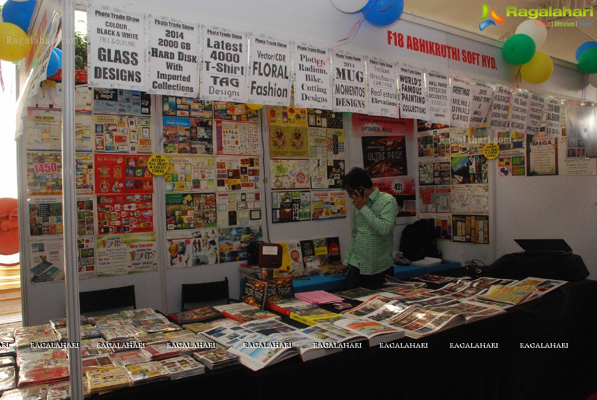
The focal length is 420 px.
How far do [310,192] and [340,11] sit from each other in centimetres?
256

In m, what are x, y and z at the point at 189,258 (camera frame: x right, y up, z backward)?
(-1.01, -0.55, -3.88)

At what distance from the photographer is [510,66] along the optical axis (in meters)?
3.21

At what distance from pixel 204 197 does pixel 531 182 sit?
11.1 ft

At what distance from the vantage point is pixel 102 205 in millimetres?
3486

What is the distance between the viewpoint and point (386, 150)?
5.30m

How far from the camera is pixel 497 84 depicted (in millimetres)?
3227

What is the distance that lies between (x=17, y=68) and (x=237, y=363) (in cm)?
227

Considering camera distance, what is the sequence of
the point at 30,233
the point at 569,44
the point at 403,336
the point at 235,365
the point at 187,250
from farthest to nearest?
the point at 569,44, the point at 187,250, the point at 30,233, the point at 403,336, the point at 235,365

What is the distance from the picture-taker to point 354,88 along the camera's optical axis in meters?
2.40

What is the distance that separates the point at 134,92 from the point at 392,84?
2271 mm

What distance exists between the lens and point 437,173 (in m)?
5.26

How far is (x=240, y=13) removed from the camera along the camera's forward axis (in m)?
2.01

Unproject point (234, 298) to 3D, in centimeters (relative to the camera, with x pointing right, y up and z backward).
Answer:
(-63, -96, -409)

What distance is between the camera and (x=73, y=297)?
134cm

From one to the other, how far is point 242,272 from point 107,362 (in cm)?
236

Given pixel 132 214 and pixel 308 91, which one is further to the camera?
pixel 132 214

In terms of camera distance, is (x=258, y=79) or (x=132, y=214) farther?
(x=132, y=214)

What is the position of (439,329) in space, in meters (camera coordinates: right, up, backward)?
(0.70, -0.64, -2.08)

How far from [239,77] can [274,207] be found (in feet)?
8.10

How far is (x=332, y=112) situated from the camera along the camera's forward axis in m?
4.85

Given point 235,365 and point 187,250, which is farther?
point 187,250

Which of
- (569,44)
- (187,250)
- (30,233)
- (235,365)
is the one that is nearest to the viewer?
(235,365)
